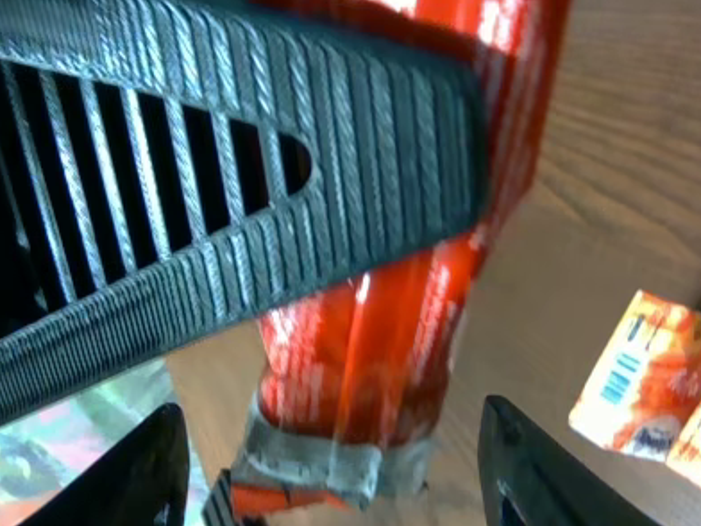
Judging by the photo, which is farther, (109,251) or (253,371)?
(253,371)

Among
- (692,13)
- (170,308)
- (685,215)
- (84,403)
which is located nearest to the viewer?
(170,308)

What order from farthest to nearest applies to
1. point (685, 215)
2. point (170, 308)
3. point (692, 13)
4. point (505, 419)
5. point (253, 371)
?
point (253, 371), point (692, 13), point (685, 215), point (505, 419), point (170, 308)

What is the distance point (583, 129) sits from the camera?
39.6 cm

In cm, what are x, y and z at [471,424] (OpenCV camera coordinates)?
(8.2, 11.0, 40.5)

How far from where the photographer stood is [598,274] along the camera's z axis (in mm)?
360

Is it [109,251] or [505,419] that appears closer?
[109,251]

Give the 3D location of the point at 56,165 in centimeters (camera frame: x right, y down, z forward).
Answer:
(-3.2, -1.1, 6.1)

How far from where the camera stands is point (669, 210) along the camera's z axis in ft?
1.100

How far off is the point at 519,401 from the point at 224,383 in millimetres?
436

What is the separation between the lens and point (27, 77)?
0.190 feet

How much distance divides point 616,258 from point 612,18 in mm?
174

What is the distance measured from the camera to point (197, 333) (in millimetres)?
61

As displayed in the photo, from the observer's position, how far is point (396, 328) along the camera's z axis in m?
0.064

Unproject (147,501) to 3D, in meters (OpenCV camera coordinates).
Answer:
(-0.028, 0.032, 0.078)

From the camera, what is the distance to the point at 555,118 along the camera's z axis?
419 mm

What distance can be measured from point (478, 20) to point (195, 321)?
1.55 inches

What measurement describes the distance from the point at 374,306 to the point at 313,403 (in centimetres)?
1.6

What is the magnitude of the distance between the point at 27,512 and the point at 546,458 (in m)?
1.136

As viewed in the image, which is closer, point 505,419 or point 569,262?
point 505,419

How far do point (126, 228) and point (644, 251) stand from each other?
34.0cm

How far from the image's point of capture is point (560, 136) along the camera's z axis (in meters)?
0.410

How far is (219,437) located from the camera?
0.695m
